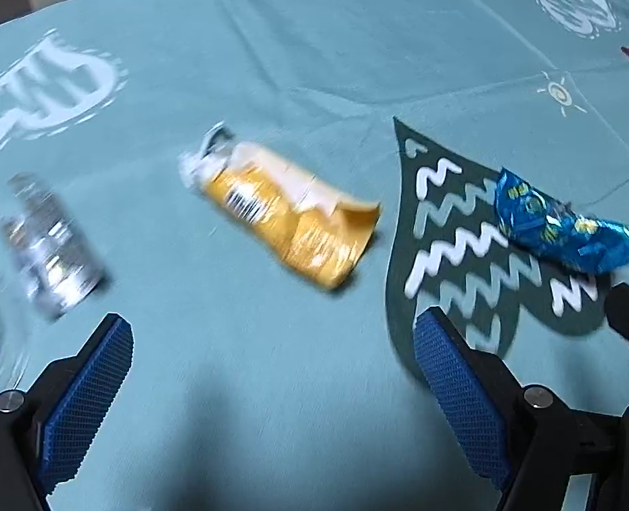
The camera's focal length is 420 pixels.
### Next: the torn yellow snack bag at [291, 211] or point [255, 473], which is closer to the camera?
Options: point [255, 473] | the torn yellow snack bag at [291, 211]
point [255, 473]

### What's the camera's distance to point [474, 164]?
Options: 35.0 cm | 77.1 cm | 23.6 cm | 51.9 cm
23.6 cm

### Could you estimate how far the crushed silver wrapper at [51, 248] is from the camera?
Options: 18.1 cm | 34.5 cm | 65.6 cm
18.1 cm

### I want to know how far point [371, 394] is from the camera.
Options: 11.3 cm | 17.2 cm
17.2 cm

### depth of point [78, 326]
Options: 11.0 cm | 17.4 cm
17.4 cm

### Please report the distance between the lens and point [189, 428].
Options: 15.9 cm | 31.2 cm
15.9 cm

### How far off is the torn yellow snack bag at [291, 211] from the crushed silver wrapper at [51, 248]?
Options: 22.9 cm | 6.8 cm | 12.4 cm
12.4 cm

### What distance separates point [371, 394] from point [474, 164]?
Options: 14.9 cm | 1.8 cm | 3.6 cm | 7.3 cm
14.9 cm

